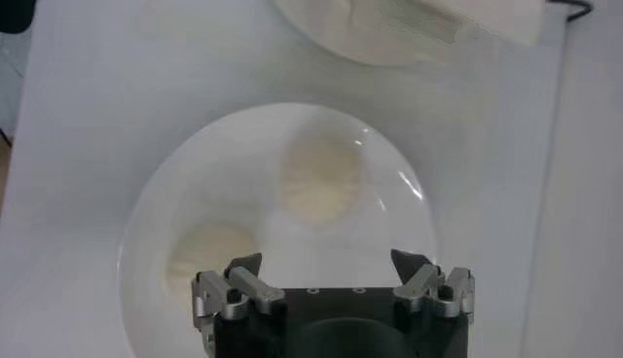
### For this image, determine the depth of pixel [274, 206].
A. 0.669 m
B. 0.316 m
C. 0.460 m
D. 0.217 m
B

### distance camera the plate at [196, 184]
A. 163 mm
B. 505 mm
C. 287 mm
C

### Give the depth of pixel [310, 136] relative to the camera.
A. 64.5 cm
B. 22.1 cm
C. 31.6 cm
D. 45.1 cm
C

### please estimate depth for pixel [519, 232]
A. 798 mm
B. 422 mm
B

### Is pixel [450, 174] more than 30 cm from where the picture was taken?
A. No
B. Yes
B

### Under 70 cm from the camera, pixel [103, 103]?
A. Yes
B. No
A

